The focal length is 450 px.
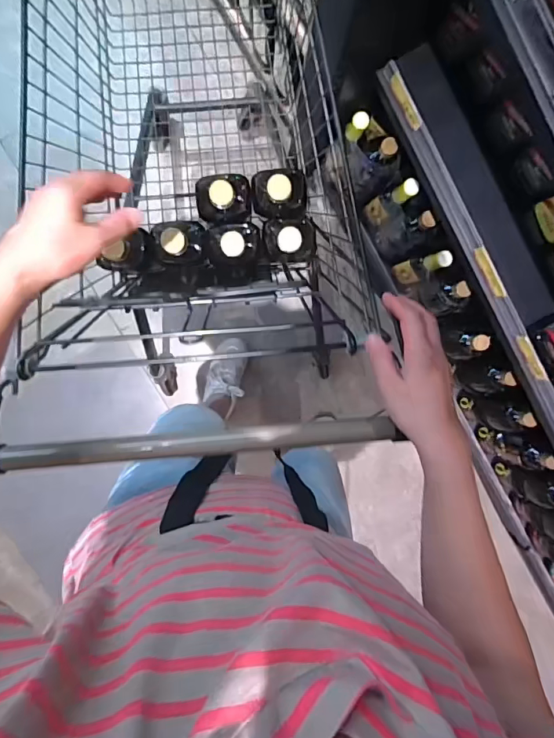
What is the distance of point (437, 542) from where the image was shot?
1.361 feet

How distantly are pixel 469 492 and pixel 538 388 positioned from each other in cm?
55.2

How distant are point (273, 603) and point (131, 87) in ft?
3.031

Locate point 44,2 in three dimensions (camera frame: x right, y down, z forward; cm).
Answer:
(-29.8, -47.0, 57.9)

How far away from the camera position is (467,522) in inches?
15.92

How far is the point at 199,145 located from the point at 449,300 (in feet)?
2.016

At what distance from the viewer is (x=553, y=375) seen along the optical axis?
820 mm

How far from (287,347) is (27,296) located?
3.120ft

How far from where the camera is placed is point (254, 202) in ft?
2.266

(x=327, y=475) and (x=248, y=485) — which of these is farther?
(x=327, y=475)

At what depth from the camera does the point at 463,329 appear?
1044 millimetres

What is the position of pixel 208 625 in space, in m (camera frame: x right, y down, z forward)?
(-0.036, 0.135, 0.238)

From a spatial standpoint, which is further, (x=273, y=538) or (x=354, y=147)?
(x=354, y=147)

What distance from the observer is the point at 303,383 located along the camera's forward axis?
1.311 metres

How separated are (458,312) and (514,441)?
340mm

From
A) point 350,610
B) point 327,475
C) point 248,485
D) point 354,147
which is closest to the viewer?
point 350,610

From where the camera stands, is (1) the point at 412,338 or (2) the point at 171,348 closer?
(1) the point at 412,338

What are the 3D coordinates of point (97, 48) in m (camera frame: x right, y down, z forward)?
(-0.298, -0.532, 0.751)

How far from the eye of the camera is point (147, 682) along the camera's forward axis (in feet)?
0.668

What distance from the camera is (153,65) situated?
83.0 cm

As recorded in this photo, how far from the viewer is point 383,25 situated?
0.669 metres

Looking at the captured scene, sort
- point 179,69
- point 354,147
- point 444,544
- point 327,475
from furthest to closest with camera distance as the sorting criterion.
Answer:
point 354,147 → point 179,69 → point 327,475 → point 444,544

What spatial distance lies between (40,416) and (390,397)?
3.591ft
